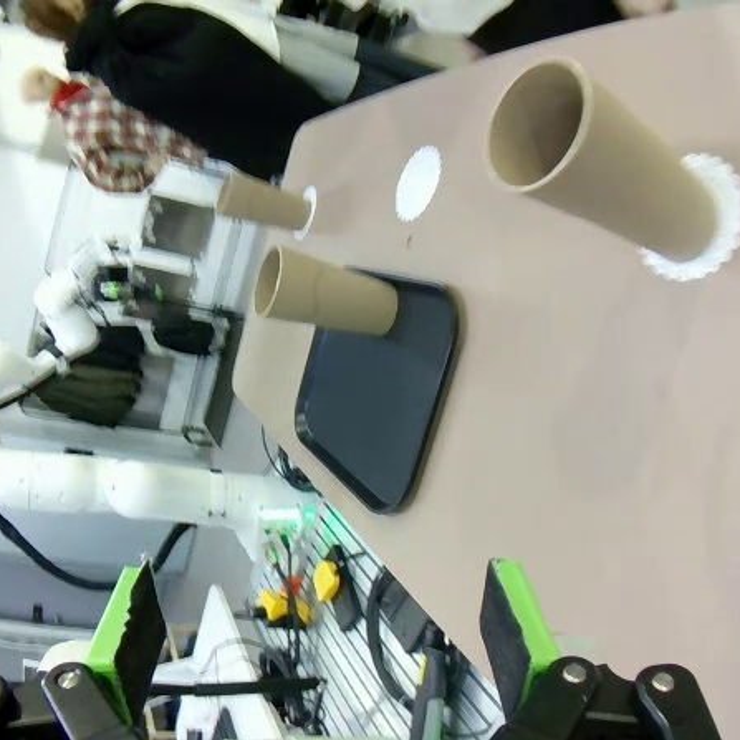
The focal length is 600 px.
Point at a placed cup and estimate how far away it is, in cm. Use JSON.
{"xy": [300, 288], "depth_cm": 64.1}
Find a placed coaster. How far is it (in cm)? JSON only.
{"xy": [419, 181], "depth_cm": 69.9}
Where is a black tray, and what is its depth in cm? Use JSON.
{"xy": [371, 389], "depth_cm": 73.5}
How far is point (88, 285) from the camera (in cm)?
120.4
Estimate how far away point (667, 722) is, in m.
0.075
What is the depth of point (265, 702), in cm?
111.0
